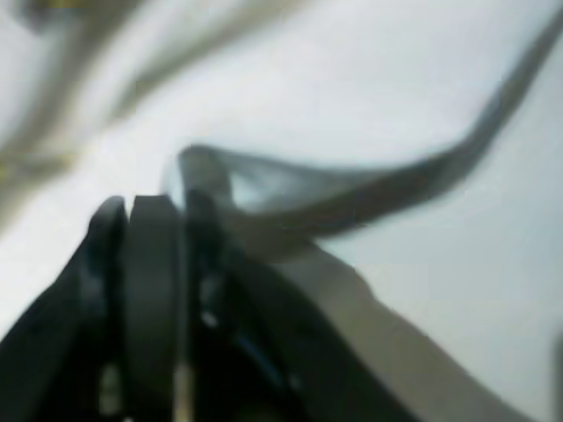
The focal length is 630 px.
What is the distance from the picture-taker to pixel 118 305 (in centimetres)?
9.1

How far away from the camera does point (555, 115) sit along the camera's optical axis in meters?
0.11

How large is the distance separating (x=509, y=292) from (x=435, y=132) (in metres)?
0.03

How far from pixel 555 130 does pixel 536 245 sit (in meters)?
0.02

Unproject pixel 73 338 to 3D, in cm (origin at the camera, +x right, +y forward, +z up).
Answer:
(-2.7, 7.8, -1.7)

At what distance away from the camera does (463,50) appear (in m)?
0.12

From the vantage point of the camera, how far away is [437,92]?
11.8 cm

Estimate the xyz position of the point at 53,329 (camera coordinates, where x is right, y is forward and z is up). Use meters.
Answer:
(-0.030, 0.079, -0.016)

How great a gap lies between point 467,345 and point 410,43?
0.06 m

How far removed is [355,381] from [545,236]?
0.06 metres

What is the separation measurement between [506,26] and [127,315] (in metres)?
0.08

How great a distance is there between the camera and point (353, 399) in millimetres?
70

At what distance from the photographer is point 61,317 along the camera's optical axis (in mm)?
82

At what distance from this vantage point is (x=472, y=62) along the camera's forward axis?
118mm

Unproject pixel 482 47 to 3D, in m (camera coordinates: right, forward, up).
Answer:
(0.035, 0.118, 0.028)

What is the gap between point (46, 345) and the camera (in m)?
0.08

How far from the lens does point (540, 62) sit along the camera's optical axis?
116mm
